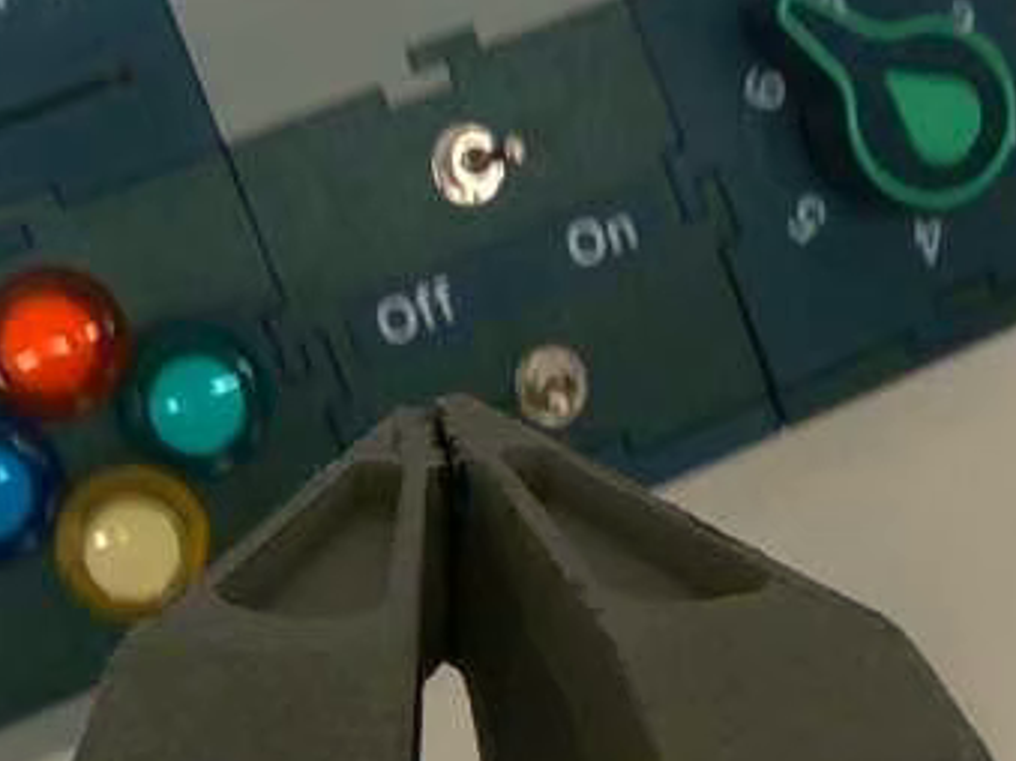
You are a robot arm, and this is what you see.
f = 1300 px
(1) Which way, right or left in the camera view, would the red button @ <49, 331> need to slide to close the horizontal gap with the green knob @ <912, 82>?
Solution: right
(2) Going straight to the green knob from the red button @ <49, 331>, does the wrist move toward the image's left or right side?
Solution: right
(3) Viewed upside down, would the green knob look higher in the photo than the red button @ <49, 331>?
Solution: no
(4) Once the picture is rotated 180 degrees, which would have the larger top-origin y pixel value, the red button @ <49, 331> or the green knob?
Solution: the green knob
